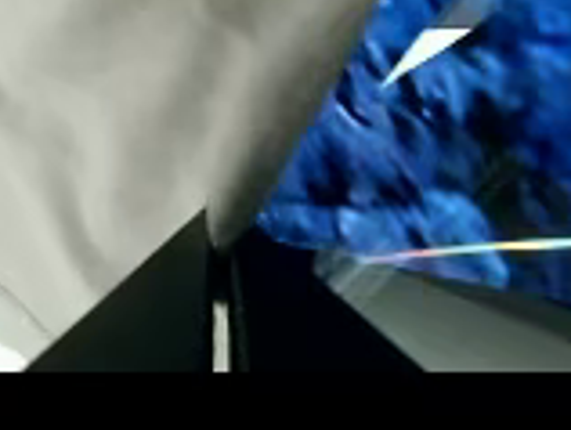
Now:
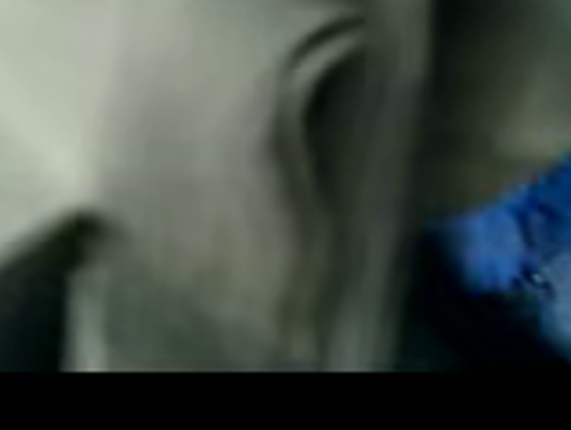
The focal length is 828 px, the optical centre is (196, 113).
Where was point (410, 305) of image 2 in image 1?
on the gripper
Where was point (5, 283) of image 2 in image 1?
on the gripper
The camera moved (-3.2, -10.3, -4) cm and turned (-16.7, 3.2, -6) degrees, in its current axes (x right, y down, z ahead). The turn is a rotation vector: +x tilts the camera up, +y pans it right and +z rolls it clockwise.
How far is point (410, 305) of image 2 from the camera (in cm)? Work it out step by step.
Match in image 1: it moves with the camera, so can't triangulate
Depth by eye ≈ 12.0 cm
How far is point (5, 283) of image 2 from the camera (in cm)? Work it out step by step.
Match in image 1: it moves with the camera, so can't triangulate
Depth by eye ≈ 12.3 cm
